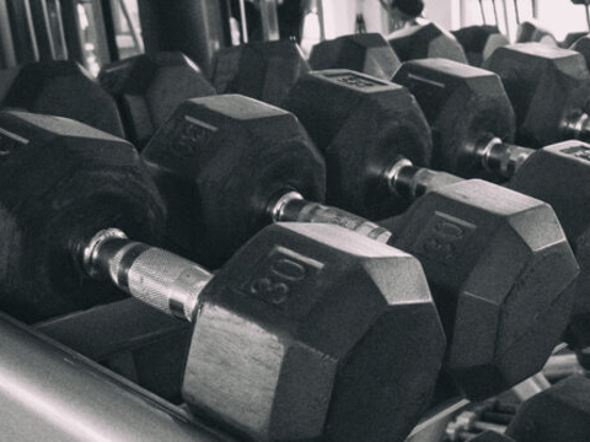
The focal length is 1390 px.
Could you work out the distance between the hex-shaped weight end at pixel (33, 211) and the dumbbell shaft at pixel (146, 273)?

3.5 inches

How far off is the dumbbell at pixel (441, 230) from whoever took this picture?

37.9 inches

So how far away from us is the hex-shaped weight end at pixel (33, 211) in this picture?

36.5 inches

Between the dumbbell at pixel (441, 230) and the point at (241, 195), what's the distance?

7.4 inches

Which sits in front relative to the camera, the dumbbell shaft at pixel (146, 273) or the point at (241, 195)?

The dumbbell shaft at pixel (146, 273)

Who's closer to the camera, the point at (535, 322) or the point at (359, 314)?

The point at (359, 314)

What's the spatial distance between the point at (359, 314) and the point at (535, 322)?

7.1 inches

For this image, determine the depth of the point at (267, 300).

31.6 inches

